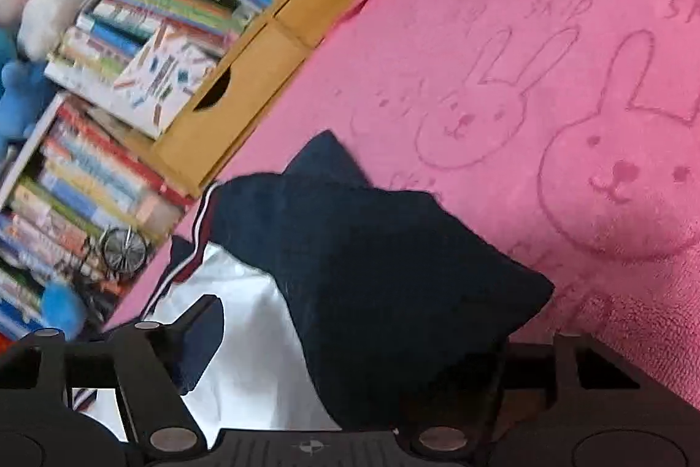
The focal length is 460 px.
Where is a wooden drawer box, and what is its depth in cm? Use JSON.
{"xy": [200, 140], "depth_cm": 57.8}
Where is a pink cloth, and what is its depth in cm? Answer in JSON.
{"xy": [568, 54], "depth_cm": 18.3}
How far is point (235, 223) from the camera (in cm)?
24.4
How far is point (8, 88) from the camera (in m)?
0.531
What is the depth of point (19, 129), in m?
0.556
